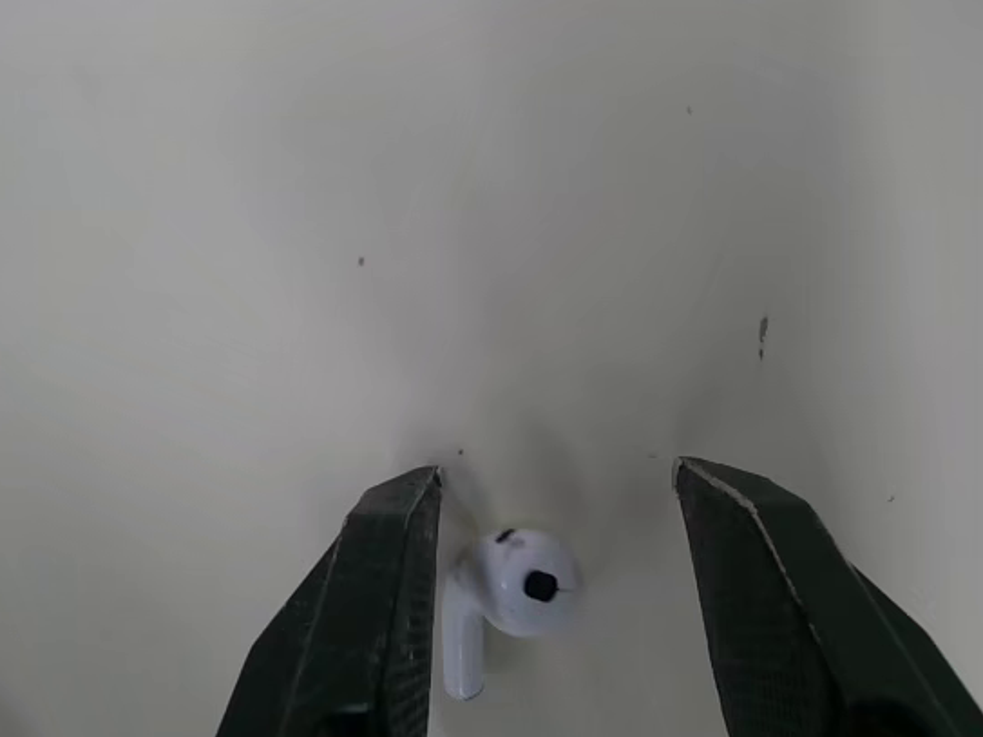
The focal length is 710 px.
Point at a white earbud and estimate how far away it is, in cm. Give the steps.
Location: (520, 580)
Edges: (444, 644), (564, 546)
Size in pixels = √((564 − 444)² + (644 − 546)²) = 155 px
Real size ≈ 2.2 cm
Depth = focal length × real size ÷ size in pixels = 710 × 2.2 ÷ 155 = 10.1 cm
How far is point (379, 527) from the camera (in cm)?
7.5
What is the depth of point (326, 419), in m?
0.101
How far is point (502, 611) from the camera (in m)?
0.095
